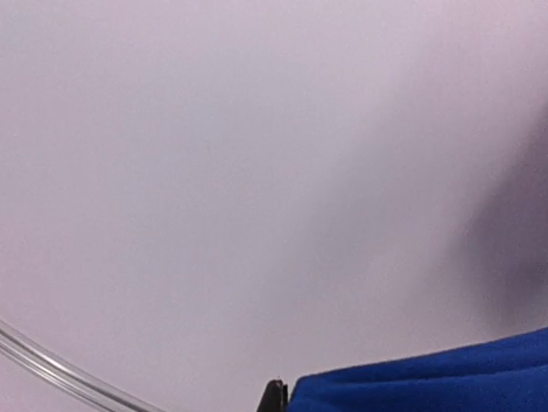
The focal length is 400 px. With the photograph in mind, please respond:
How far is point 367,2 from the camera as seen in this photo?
28.0cm

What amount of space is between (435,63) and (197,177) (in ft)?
0.753

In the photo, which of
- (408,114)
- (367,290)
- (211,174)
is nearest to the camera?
(408,114)

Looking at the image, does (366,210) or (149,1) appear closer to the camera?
(149,1)

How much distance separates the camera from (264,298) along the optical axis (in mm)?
406

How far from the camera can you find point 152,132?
338 millimetres

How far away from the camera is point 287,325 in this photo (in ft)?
1.379

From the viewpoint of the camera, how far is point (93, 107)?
33.0 centimetres

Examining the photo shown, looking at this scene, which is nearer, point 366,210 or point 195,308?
point 366,210

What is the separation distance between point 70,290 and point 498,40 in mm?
514

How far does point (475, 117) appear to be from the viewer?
1.025 feet

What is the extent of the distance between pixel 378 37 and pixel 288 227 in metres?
0.186

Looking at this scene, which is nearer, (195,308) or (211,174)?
(211,174)

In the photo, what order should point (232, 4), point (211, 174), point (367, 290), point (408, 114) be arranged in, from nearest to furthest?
point (232, 4)
point (408, 114)
point (211, 174)
point (367, 290)

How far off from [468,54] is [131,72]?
0.288 m

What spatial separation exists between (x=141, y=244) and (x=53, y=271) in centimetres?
13.2

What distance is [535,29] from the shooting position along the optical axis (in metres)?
0.272

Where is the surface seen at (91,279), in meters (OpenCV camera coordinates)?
(-0.206, 0.084, 0.413)

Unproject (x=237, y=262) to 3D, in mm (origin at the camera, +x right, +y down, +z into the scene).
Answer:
(-36, 55, 389)

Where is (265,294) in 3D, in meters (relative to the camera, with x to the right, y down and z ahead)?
(-0.009, 0.091, 0.405)

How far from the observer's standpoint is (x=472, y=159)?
0.329 metres

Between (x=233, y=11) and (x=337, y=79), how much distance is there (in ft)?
0.332

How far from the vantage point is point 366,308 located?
0.406 meters
